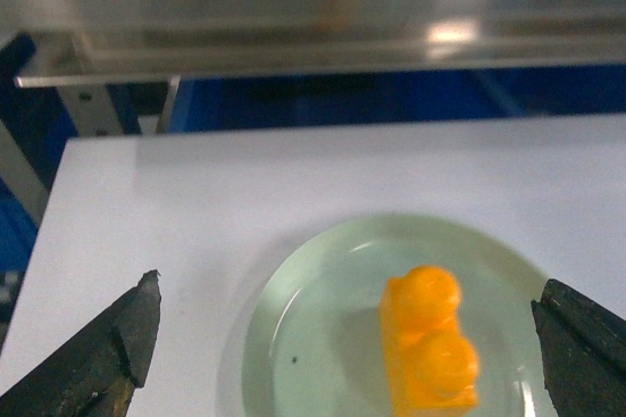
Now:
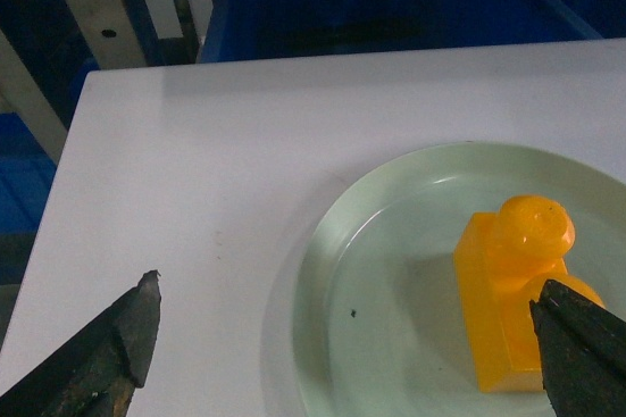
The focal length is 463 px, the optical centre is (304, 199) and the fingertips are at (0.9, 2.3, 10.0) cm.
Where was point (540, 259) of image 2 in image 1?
[434, 318]
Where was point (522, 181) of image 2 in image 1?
[434, 246]
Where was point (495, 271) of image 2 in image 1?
[403, 326]
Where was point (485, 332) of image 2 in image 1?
[397, 375]
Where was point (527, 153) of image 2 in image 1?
[440, 225]
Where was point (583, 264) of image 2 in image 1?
[474, 317]
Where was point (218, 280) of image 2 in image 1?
[181, 331]
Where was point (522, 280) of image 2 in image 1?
[420, 333]
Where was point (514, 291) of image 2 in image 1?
[415, 342]
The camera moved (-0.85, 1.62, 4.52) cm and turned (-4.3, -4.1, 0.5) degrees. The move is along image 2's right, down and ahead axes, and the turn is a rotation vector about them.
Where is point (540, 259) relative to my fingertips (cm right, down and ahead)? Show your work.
In image 1: (434, 318)
Lens distortion: small
Without the rotation = (434, 318) rotated by (4.3, 4.1, -0.5) degrees = (469, 283)
Disparity in x = 469 − 540 = -71 px
Pixels from centre = 469 − 304 = 165 px
Depth = (focal length × move right − pixels from centre × move ahead) / disparity = (463 × (-0.85) − 165 × 4.52) / (-71) = (-393.55 − 745.8) / (-71) = -1139.35 / (-71) = 16.0 cm
Right of the camera = (x − centre x) × depth / focal length = (540 − 304) × 16.0 / 463 = 8.2 cm
Down from the camera = (y − centre y) × depth / focal length = (259 − 199) × 16.0 / 463 = 2.1 cm
Offset = (right, down, depth) − fingertips = (8.2, 2.1, 16.0) − (0.9, 2.3, 10.0) = (7.3, -0.2, 6.0) cm
Between the fingers? no
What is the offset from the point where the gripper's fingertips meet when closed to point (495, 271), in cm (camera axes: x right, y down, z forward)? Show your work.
In image 1: (403, 326)
Lens distortion: small
Without the rotation = (403, 326) rotated by (4.3, 4.1, -0.5) degrees = (437, 290)
Disparity in x = 437 − 495 = -58 px
Pixels from centre = 437 − 304 = 133 px
Depth = (focal length × move right − pixels from centre × move ahead) / disparity = (463 × (-0.85) − 133 × 4.52) / (-58) = (-393.55 − 601.16) / (-58) = -994.71 / (-58) = 17.2 cm
Right of the camera = (x − centre x) × depth / focal length = (495 − 304) × 17.2 / 463 = 7.1 cm
Down from the camera = (y − centre y) × depth / focal length = (271 − 199) × 17.2 / 463 = 2.7 cm
Offset = (right, down, depth) − fingertips = (7.1, 2.7, 17.2) − (0.9, 2.3, 10.0) = (6.2, 0.4, 7.2) cm
Between the fingers? no
